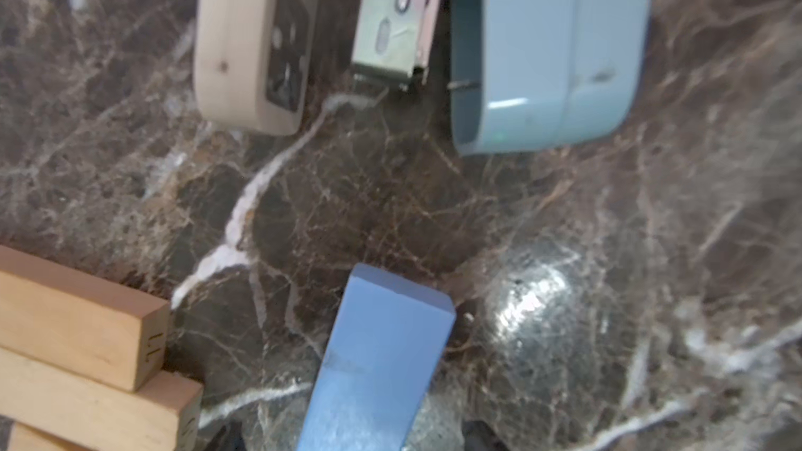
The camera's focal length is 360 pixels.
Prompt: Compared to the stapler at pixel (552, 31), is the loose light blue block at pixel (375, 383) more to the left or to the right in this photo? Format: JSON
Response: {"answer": "left"}

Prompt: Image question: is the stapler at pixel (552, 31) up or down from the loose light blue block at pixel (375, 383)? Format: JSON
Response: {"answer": "up"}

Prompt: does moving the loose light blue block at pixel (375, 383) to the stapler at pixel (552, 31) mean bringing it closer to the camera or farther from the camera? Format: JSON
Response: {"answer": "closer"}

